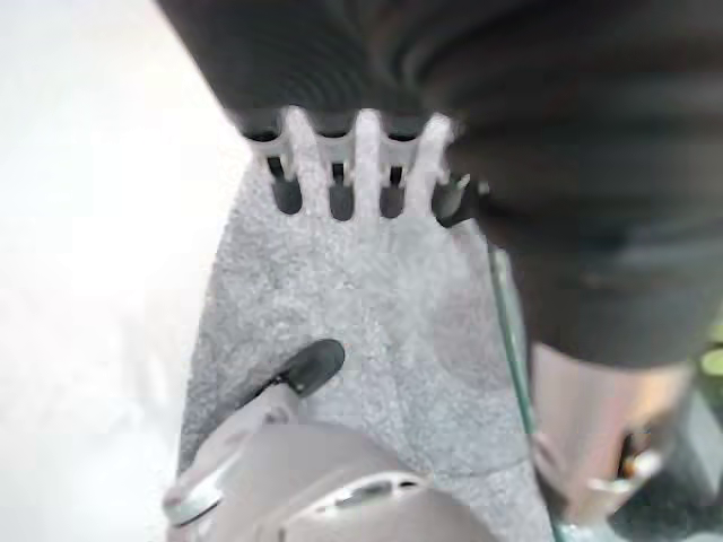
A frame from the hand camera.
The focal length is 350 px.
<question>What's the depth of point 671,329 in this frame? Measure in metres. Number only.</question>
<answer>0.066</answer>
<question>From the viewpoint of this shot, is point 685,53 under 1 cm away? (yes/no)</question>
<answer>no</answer>
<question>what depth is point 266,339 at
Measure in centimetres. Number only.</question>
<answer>57.6</answer>
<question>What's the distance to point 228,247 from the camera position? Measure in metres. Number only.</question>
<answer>0.636</answer>
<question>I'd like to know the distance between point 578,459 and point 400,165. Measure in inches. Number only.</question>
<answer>5.3</answer>
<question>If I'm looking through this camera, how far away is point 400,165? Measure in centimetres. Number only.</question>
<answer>16.4</answer>
